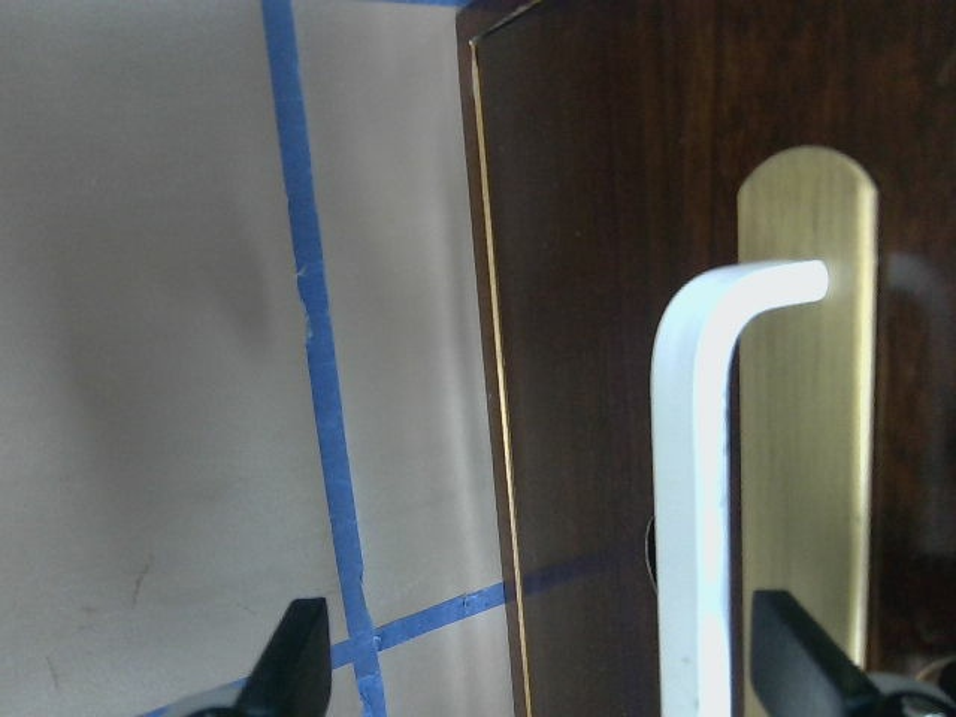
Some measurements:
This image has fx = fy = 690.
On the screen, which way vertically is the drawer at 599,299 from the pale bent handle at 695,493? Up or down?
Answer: Up
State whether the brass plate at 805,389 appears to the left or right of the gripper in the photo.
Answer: Right
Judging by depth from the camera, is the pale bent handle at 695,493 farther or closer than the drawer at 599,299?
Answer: Closer
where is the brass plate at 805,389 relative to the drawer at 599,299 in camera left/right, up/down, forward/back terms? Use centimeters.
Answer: 2.8cm to the right / 2.4cm down / 7.0cm back
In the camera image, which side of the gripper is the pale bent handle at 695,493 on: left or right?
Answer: Right
